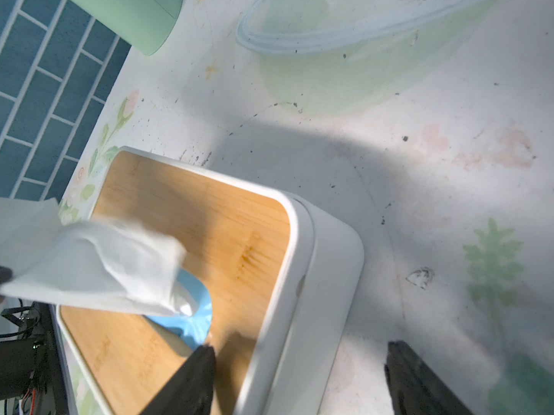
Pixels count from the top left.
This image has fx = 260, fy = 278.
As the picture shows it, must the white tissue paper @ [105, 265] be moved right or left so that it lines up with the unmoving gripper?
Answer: right
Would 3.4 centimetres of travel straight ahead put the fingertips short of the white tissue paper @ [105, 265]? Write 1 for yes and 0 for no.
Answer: 0
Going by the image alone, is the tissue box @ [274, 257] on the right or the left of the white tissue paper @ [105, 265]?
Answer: right
